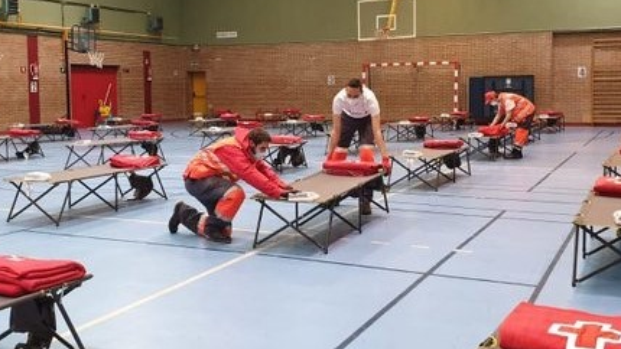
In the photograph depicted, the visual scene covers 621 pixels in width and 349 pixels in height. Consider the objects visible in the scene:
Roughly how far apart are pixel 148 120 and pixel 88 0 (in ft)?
22.0

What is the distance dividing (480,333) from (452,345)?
12.1 inches

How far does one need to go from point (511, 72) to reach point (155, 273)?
22550 millimetres

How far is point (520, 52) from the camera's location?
27.3 metres

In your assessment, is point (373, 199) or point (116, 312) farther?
point (373, 199)

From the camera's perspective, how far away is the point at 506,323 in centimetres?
329

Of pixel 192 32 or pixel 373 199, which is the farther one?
pixel 192 32

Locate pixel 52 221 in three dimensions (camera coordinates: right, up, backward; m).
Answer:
(-3.13, -0.57, -9.49)

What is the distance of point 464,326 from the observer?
5299 mm

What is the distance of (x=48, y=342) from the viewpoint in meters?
4.73

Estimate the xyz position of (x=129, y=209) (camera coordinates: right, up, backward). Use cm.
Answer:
(-242, -47, -1046)

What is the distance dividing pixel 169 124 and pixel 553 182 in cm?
2071

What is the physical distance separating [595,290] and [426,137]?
17151 millimetres

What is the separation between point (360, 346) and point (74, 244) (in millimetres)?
4312

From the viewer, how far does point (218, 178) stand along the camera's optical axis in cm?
829

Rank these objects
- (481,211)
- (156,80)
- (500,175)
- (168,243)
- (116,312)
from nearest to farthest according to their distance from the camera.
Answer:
(116,312) < (168,243) < (481,211) < (500,175) < (156,80)

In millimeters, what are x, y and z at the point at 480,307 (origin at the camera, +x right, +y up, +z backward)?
(1224, -966, -5732)

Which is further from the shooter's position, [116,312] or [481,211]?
[481,211]

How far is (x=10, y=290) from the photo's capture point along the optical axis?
4153 mm

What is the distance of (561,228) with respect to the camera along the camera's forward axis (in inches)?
346

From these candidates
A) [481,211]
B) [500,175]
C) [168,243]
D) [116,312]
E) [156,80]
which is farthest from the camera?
[156,80]

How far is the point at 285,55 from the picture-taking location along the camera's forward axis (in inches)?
1228

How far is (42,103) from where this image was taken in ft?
85.6
